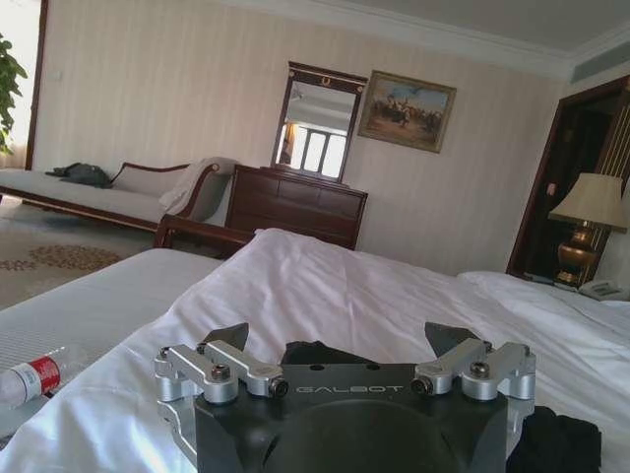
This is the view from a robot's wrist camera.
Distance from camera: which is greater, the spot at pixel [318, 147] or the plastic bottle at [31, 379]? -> the spot at pixel [318, 147]
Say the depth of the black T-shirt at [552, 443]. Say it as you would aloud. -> fifty-five centimetres
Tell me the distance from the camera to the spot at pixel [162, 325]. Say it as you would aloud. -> sixty-six centimetres
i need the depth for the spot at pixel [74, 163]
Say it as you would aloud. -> three hundred seventy-five centimetres
